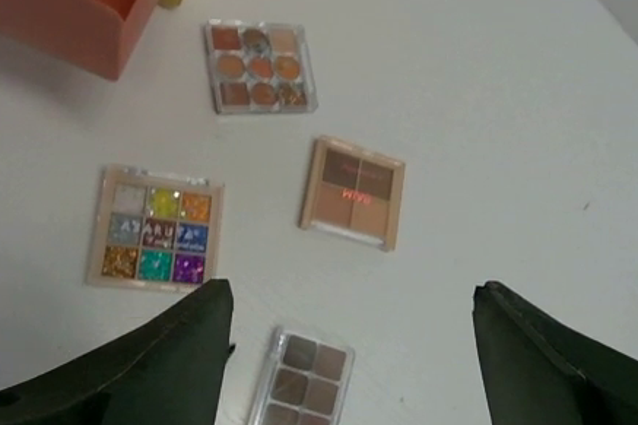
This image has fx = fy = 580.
sideways alignment to the brown palette at <260, 67>: left by 6.5cm
fingertips to the tan palette at <352, 193>: 25.4cm
the brown palette at <260, 67> distance along gripper axis: 25.3cm
